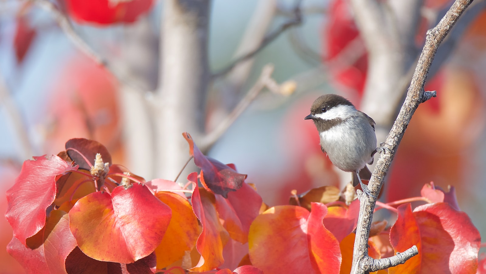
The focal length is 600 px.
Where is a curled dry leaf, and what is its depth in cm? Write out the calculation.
Location: (215, 171)
Endpoints: (182, 135), (235, 190)
Size in pixels = sqrt((235 - 182)^2 + (190 - 135)^2) = 76 px
Actual size ≈ 6.1 cm
Depth = focal length * actual size / size in pixels = 600 * 6.1 / 76 = 48.2 cm
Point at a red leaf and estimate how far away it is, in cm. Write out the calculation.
Location: (119, 223)
Endpoints: (71, 230), (170, 218)
Size in pixels = sqrt((170 - 71)^2 + (230 - 218)^2) = 100 px
Actual size ≈ 7.4 cm
Depth = focal length * actual size / size in pixels = 600 * 7.4 / 100 = 44.4 cm
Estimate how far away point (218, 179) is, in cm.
47.5
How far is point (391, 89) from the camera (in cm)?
71.5
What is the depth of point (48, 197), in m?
0.451
